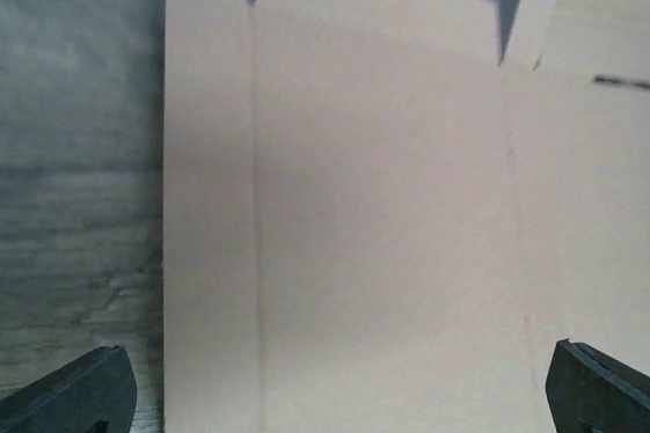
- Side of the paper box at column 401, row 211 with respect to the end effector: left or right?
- right
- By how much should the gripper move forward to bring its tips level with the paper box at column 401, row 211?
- about 10.7 centimeters
